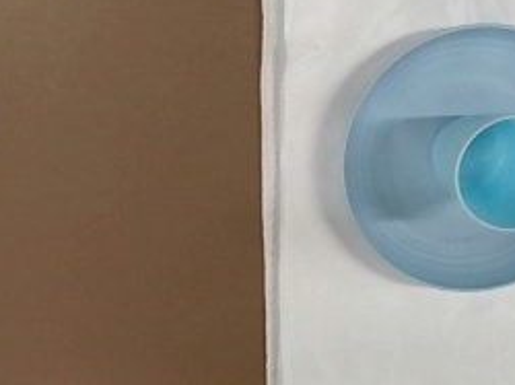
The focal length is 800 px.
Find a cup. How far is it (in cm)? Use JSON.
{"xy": [509, 165], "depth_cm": 55.7}
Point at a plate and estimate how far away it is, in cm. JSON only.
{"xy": [483, 68], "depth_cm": 58.3}
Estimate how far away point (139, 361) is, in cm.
63.7
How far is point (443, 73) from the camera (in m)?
0.58
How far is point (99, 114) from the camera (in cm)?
60.0
